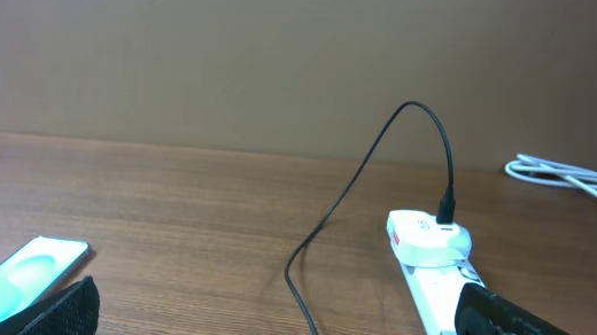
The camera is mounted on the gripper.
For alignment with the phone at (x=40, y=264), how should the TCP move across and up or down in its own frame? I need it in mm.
234 to the left; 169 down

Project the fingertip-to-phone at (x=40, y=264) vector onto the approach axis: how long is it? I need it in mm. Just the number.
215

